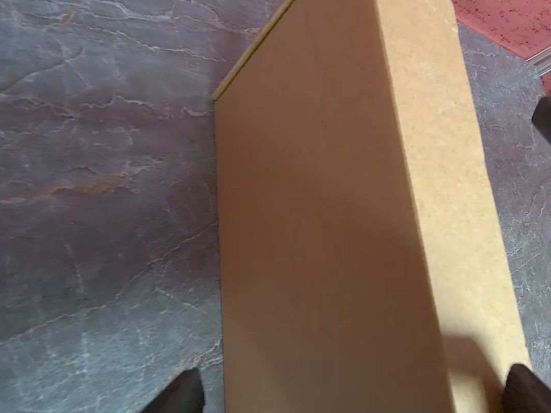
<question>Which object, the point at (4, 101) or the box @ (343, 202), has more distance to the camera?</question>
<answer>The point at (4, 101).</answer>
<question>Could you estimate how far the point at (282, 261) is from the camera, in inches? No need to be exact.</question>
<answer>About 6 inches.</answer>
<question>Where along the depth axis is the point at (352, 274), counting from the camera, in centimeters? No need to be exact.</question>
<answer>About 12 centimeters.</answer>
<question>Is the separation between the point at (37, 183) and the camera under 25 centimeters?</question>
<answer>Yes.</answer>
